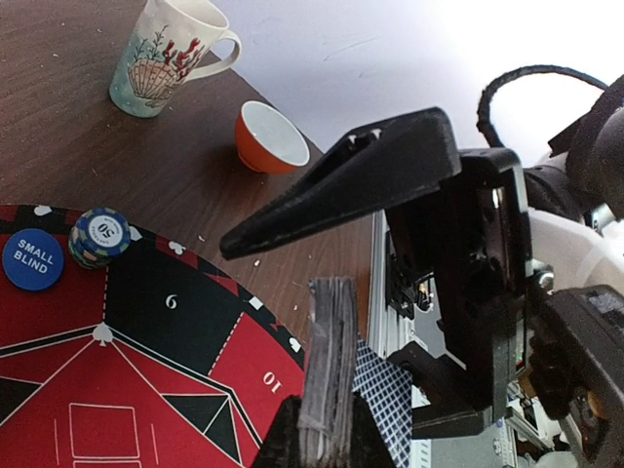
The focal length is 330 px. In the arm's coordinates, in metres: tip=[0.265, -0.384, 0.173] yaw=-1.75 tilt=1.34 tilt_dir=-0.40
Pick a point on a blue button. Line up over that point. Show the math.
Blue button: at (42, 257)
Where the gripper would land: (163, 449)
Offset right in the image ≈ -0.131 m
Offset up in the image ≈ 0.086 m
Image right, in the arm's axes = (cos(yaw), sin(yaw)) = (cos(-1.75), sin(-1.75)) = (-0.178, -0.984)
Image up, in the arm's axes = (-sin(yaw), cos(yaw)) = (0.984, -0.178)
Move = offset right × image right + offset up × image up = -0.131 × (-0.178, -0.984) + 0.086 × (0.984, -0.178) = (0.108, 0.114) m
New position = tip + move = (0.265, -0.384) + (0.108, 0.114) = (0.373, -0.270) m
Distance to move = √(0.108² + 0.114²) = 0.157 m
Lined up to begin with (within 0.02 m)? 0.157 ≥ 0.02, so no
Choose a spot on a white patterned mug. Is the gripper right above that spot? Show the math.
White patterned mug: at (174, 33)
Where the gripper would land: (163, 449)
Offset right in the image ≈ -0.161 m (measured parallel to the ground, though from here the point appears right of the landing spot)
Offset up in the image ≈ 0.281 m
Image right, in the arm's axes = (cos(yaw), sin(yaw)) = (cos(-1.75), sin(-1.75)) = (-0.178, -0.984)
Image up, in the arm's axes = (-sin(yaw), cos(yaw)) = (0.984, -0.178)
Move = offset right × image right + offset up × image up = -0.161 × (-0.178, -0.984) + 0.281 × (0.984, -0.178) = (0.305, 0.108) m
New position = tip + move = (0.265, -0.384) + (0.305, 0.108) = (0.570, -0.276) m
Distance to move = √(0.305² + 0.108²) = 0.324 m
Lined up (within 0.02 m)? 0.324 ≥ 0.02, so no
